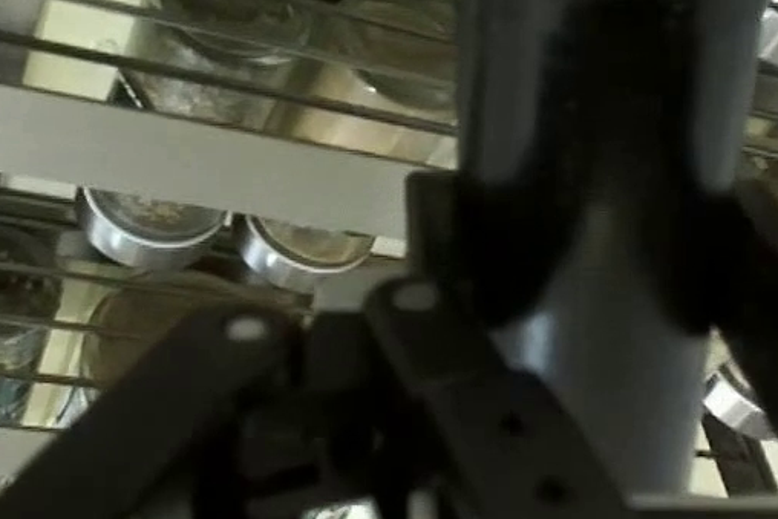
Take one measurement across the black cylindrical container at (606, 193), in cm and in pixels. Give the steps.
Real size ≈ 3.3 cm
Edge pixels: (456, 173), (717, 208)
Size in the image = √((717 − 456)² + (208 − 173)²) = 263 px
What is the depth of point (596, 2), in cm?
12.3
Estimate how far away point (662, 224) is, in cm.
13.6
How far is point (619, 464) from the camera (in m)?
0.153
